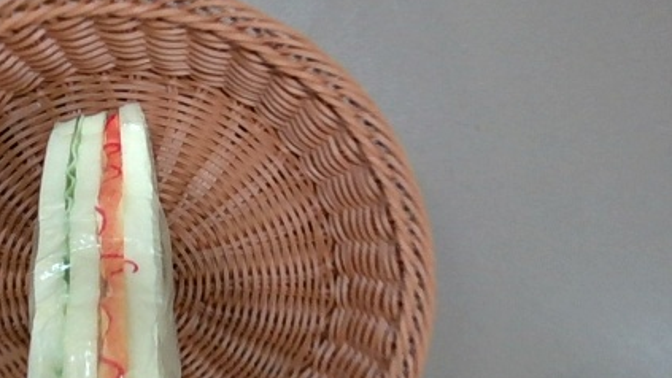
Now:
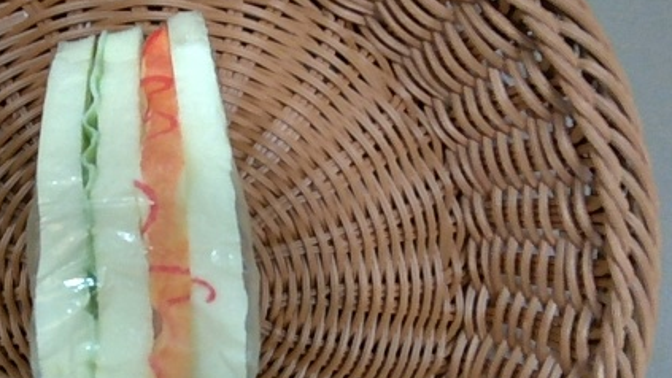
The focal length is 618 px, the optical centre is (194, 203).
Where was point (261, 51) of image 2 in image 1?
[190, 125]
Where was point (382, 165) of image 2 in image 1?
[272, 196]
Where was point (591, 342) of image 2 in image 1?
[398, 304]
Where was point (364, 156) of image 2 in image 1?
[259, 190]
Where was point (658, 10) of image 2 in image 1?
[450, 92]
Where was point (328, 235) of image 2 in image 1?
[238, 243]
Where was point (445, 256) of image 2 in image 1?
[320, 255]
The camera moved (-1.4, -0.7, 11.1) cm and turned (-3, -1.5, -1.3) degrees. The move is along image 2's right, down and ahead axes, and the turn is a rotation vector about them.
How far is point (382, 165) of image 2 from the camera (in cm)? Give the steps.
In image 1: (272, 196)
Lens distortion: small
With the camera's turn undone = (272, 196) rotated by (3, 1.5, 1.3) degrees = (289, 165)
Disparity in x = 289 - 382 = -93 px
Pixels from centre = 289 - 194 = 95 px
Depth = (focal length × move right - pixels from centre × move ahead) / disparity = (618 × (-1.4) - 95 × 11.1) / (-93) = (-865.2 - 1054.5) / (-93) = -1919.7 / (-93) = 20.6 cm
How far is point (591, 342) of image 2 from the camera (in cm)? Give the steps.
In image 1: (398, 304)
Lens distortion: small
With the camera's turn undone = (398, 304) rotated by (3, 1.5, 1.3) degrees = (413, 277)
Disparity in x = 413 - 591 = -178 px
Pixels from centre = 413 - 194 = 219 px
Depth = (focal length × move right - pixels from centre × move ahead) / disparity = (618 × (-1.4) - 219 × 11.1) / (-178) = (-865.2 - 2430.9) / (-178) = -3296.1 / (-178) = 18.5 cm
